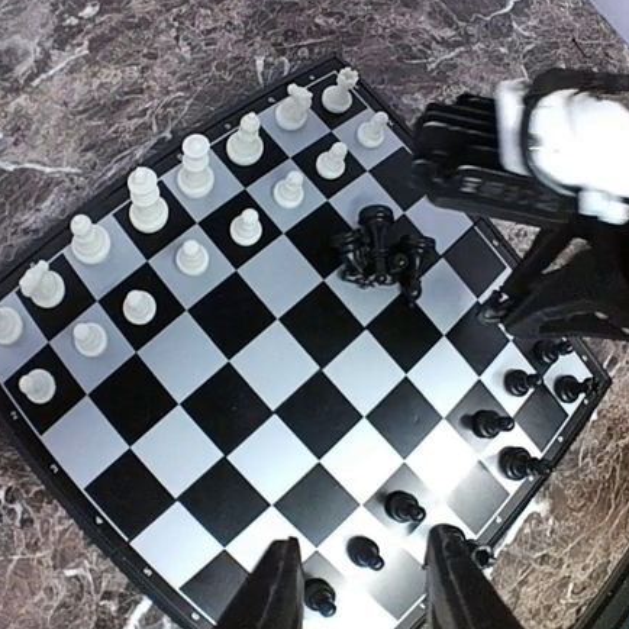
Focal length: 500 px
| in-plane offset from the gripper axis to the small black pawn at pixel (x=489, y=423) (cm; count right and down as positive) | 7.0, 7.9 |
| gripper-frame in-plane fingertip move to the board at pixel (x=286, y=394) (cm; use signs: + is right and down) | -3.5, 5.2 |
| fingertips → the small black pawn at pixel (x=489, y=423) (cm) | 17.7 |
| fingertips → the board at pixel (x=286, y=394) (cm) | 14.6 |
